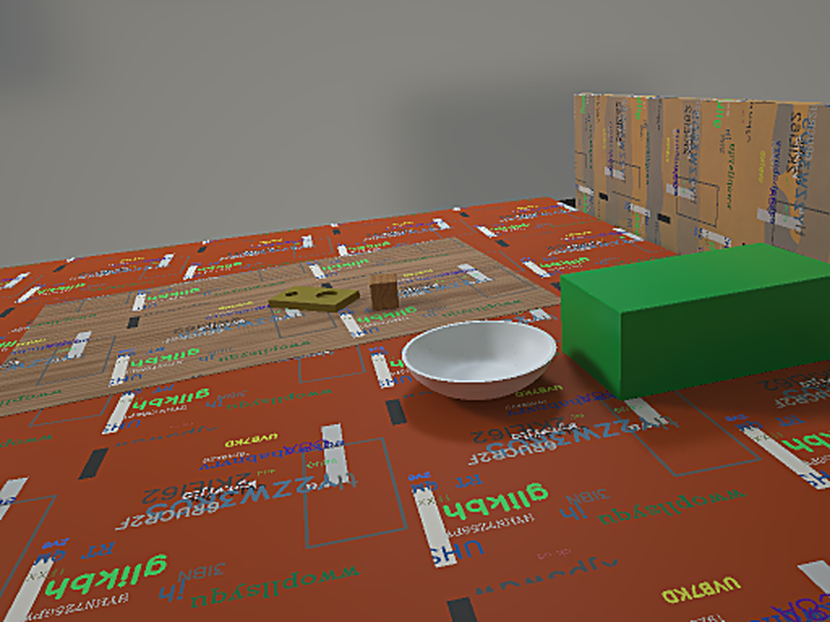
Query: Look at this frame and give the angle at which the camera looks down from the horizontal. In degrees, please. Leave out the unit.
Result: 20
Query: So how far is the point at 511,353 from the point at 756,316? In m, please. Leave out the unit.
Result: 0.190
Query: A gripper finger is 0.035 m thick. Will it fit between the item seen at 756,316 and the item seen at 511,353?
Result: No
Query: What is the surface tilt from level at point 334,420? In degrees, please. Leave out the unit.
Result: 0
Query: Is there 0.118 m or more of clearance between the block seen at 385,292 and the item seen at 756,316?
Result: Yes
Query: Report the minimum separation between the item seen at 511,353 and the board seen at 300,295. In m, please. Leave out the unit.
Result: 0.188
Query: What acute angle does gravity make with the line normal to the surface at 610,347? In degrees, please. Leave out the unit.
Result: 90
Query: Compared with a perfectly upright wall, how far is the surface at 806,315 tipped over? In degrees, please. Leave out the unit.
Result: 0
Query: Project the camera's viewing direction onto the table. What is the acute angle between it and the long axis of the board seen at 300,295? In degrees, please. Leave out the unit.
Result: 62
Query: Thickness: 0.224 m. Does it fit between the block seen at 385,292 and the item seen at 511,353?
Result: No
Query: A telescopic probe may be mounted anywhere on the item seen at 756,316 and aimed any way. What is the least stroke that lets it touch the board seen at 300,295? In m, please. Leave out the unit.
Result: 0.267
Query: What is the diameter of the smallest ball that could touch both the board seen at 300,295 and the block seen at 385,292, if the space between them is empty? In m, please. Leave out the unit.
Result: 0.022
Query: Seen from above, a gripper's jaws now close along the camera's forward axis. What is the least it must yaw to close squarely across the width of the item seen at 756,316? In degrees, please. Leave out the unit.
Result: 13
